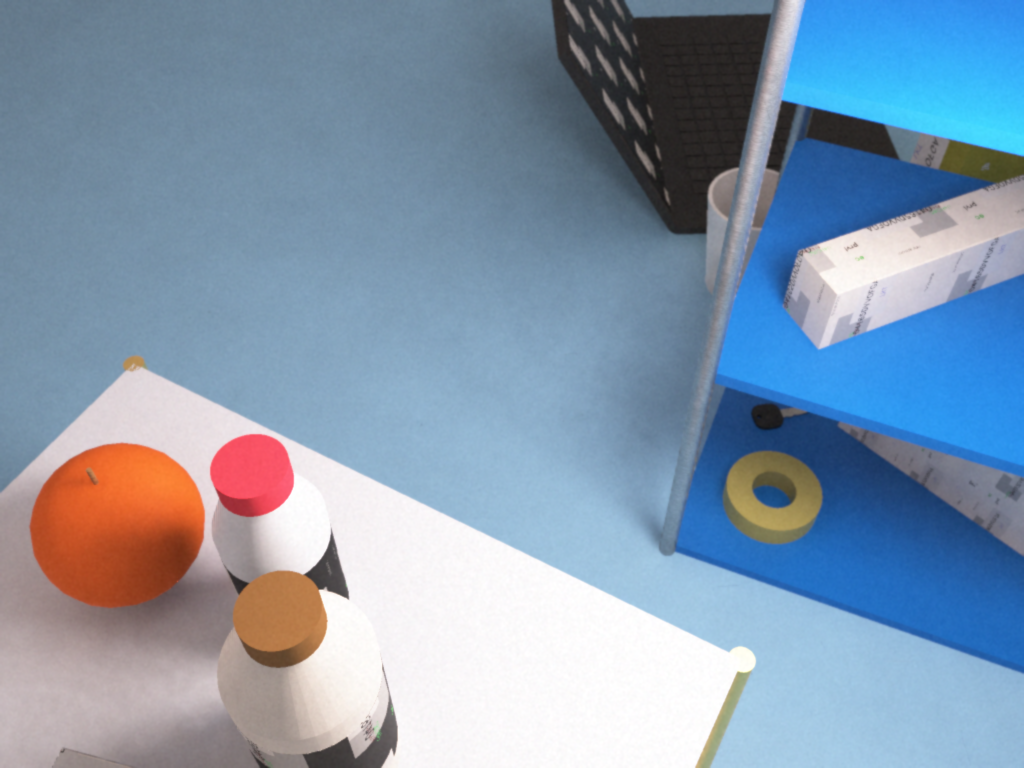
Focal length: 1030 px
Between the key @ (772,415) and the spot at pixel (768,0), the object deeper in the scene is the spot at pixel (768,0).
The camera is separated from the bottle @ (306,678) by 14in.
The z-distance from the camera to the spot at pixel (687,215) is 38in.
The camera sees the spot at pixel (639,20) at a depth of 46in.
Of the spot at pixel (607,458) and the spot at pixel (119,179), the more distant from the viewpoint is the spot at pixel (119,179).
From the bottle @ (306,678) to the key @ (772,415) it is 21in.
